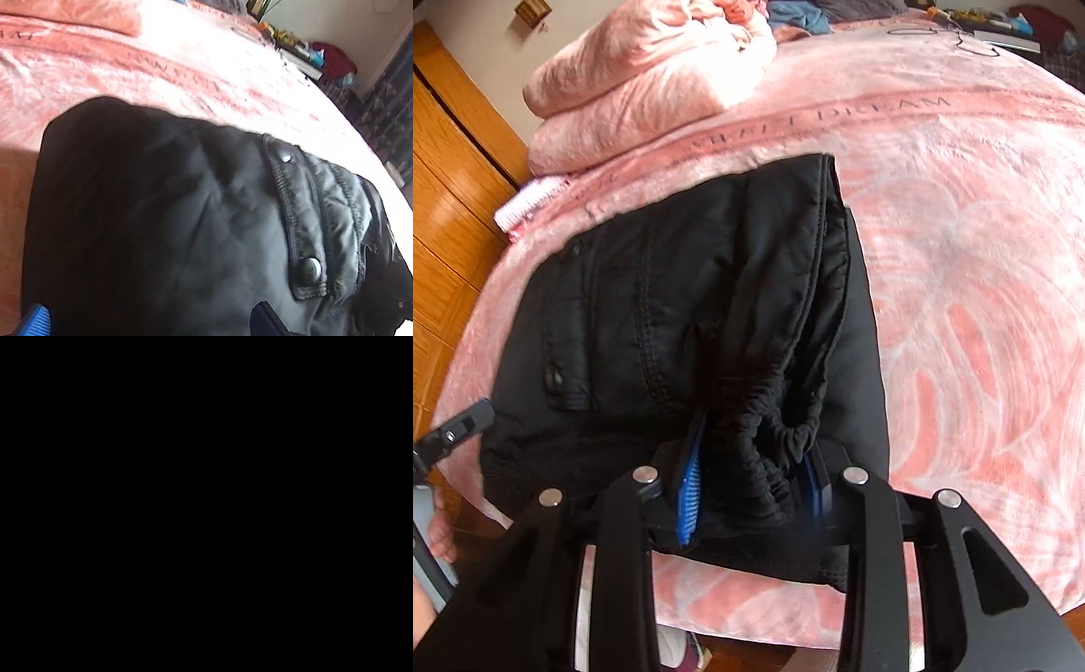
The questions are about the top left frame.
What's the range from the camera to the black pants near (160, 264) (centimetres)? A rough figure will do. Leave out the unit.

13

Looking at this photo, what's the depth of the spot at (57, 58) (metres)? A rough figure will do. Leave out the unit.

0.38

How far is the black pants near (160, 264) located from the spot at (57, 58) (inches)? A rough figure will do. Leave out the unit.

15

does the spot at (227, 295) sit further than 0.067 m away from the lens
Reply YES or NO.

YES

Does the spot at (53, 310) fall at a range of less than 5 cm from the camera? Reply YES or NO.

NO

